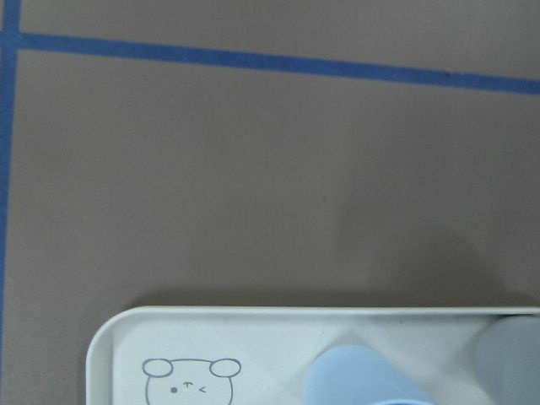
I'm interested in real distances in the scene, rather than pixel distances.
Q: Straight-line distance, pixel (305, 304) to pixel (88, 32)? Round it. Say it as you would aloud.
A: twenty-one centimetres
Q: What distance separates pixel (304, 283) from pixel (124, 60)? Round it. Say it as you would aloud.
A: seventeen centimetres
Q: Is pixel (305, 304) in excess of 10 centimetres from the lens?
A: yes
